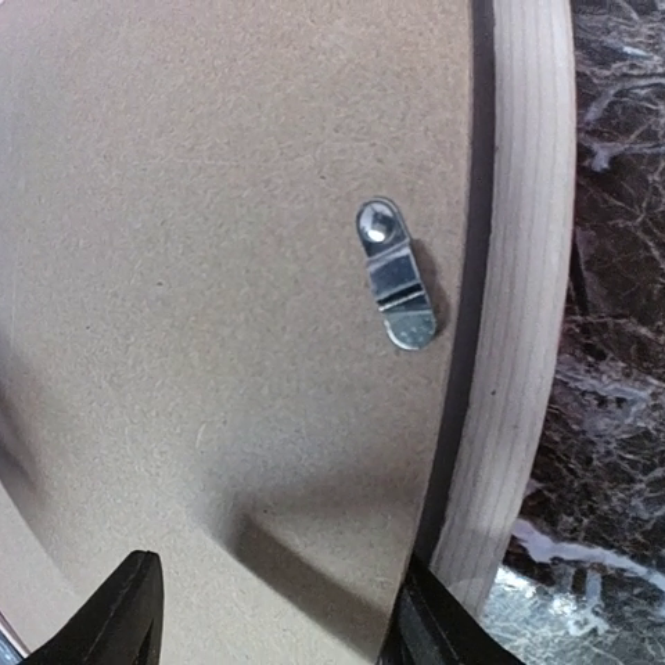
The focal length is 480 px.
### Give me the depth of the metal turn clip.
7.7 cm

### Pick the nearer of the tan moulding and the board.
the tan moulding

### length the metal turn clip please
2.7 cm

